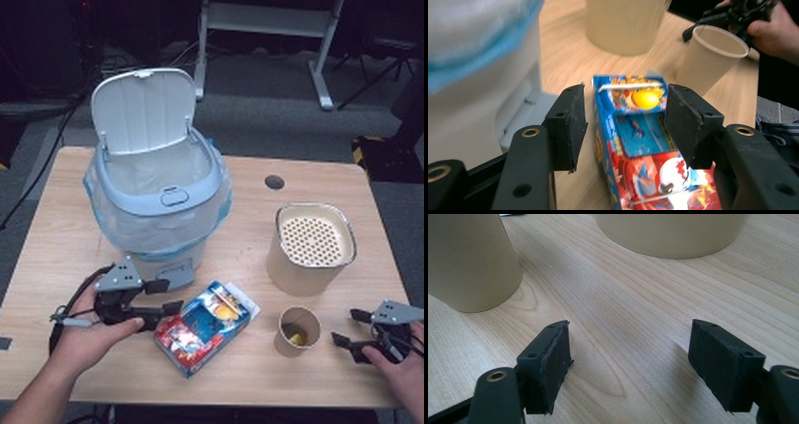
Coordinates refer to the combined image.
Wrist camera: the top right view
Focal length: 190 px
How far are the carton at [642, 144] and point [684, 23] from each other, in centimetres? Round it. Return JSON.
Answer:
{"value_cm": 44}
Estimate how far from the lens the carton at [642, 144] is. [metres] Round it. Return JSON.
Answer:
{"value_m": 0.18}
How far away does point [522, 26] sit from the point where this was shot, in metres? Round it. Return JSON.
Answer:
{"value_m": 0.10}
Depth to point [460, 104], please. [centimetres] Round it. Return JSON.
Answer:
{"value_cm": 10}
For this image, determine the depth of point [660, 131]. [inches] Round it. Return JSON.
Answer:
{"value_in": 8}
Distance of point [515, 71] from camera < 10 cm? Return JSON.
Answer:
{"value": false}
